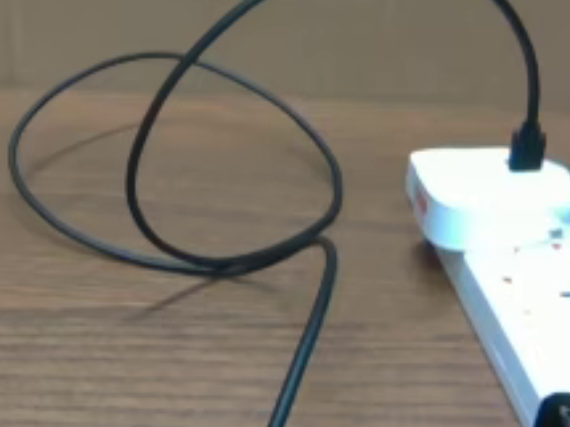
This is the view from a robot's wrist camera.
Query: What distance is the spot at pixel (14, 356) from the camera at, in centimeters?
Result: 37.4 centimetres
Query: Which is the far one, the spot at pixel (57, 216) or the spot at pixel (213, 1)?
Result: the spot at pixel (213, 1)
Query: Which is farther from the spot the photo was taken from, the spot at pixel (452, 216) or the spot at pixel (247, 179)?
Result: the spot at pixel (247, 179)
Query: I'd like the distance from the camera to the spot at pixel (436, 144). Answer in centimeters.
Result: 58.1 centimetres
Query: need distance the spot at pixel (64, 133) to the spot at pixel (14, 356)
Answer in centimeters.
Result: 22.2 centimetres
Query: Checking: how far is the spot at pixel (64, 133) from my camera right now, in centimeters?
Result: 56.1 centimetres
